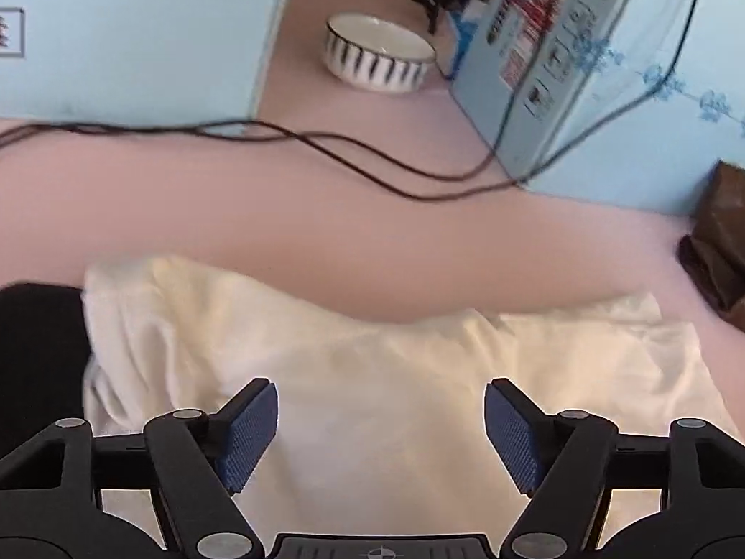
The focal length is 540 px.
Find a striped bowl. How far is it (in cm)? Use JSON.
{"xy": [380, 52], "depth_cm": 46.1}
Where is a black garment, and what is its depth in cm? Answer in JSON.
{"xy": [3, 375], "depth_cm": 17.0}
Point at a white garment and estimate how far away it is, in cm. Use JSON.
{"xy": [383, 361], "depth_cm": 22.1}
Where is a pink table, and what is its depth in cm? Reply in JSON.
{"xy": [168, 210], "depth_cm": 30.8}
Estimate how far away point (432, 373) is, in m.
0.226
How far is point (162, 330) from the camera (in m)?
0.174
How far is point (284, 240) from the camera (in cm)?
32.2
